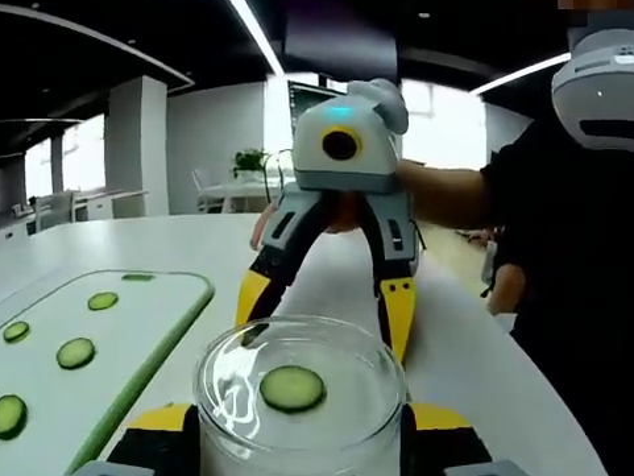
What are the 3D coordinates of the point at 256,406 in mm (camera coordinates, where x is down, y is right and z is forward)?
(78, -28, 110)

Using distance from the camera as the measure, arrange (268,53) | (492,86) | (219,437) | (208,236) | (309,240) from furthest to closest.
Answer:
(492,86) → (268,53) → (208,236) → (309,240) → (219,437)

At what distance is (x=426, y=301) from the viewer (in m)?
0.246

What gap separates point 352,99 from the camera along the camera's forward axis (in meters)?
0.180

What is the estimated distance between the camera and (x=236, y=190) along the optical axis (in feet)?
6.978

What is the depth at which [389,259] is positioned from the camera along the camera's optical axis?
0.562ft

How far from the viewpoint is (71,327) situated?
0.153 meters

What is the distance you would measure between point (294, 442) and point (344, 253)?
0.982ft

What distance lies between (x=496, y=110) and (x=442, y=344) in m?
5.751

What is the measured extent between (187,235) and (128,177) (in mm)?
4150

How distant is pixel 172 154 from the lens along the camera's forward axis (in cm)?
443.5

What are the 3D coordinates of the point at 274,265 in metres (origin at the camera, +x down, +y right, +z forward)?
(0.018, -0.028, 0.186)

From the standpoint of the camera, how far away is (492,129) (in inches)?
164.99

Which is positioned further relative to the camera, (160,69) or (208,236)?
(160,69)

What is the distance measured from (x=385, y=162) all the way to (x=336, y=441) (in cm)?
16.7

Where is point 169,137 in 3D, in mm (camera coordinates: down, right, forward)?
(-1921, -2648, 4379)

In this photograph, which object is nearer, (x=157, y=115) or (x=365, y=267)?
(x=365, y=267)

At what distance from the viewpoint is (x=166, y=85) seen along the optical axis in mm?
3844

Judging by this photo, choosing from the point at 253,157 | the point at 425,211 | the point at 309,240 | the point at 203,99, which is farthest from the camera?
the point at 203,99

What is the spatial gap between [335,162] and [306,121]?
34 millimetres

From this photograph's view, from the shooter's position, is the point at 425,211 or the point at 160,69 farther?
the point at 160,69

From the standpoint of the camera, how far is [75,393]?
0.304 feet

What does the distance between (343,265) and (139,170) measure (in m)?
4.287
